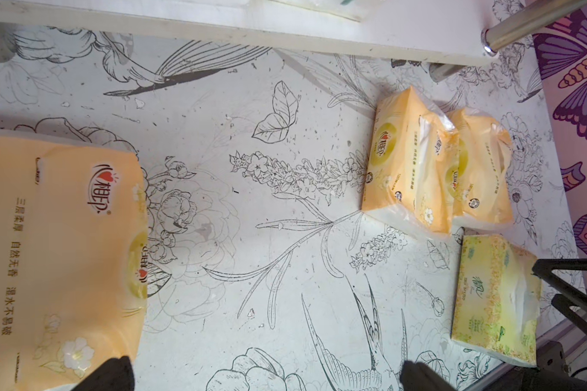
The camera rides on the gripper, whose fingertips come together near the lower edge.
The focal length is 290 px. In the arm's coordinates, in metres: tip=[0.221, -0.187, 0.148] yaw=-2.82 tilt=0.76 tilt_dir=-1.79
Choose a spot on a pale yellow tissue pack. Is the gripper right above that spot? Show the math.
Pale yellow tissue pack: pixel (17, 301)
Spot straight below the gripper: (187, 314)
Error right in the picture ≈ -0.091 m
Error up in the picture ≈ 0.018 m
Picture right, in the arm's axes = (cos(yaw), sin(yaw)) = (cos(-2.82), sin(-2.82)) = (-0.949, -0.316)
Picture up, in the arm's axes = (-sin(yaw), cos(yaw)) = (0.316, -0.949)
Move = error right · picture right + error up · picture up = -0.091 · (-0.949, -0.316) + 0.018 · (0.316, -0.949) = (0.092, 0.012) m
Goal = tip + move = (0.221, -0.187) + (0.092, 0.012) = (0.313, -0.175) m
Length of the move = √(0.092² + 0.012²) = 0.093 m
Lined up (within 0.02 m)? 0.093 ≥ 0.02, so no
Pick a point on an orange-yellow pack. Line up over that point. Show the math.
Orange-yellow pack: pixel (413, 150)
Spot straight below the gripper: (187, 314)
Error right in the picture ≈ 0.217 m
Error up in the picture ≈ 0.143 m
Picture right, in the arm's axes = (cos(yaw), sin(yaw)) = (cos(-2.82), sin(-2.82)) = (-0.949, -0.316)
Picture up, in the arm's axes = (-sin(yaw), cos(yaw)) = (0.316, -0.949)
Move = error right · picture right + error up · picture up = 0.217 · (-0.949, -0.316) + 0.143 · (0.316, -0.949) = (-0.161, -0.204) m
Goal = tip + move = (0.221, -0.187) + (-0.161, -0.204) = (0.060, -0.391) m
Length of the move = √((-0.161)² + (-0.204)²) = 0.260 m
Lined up to begin with (within 0.02 m)? 0.260 ≥ 0.02, so no
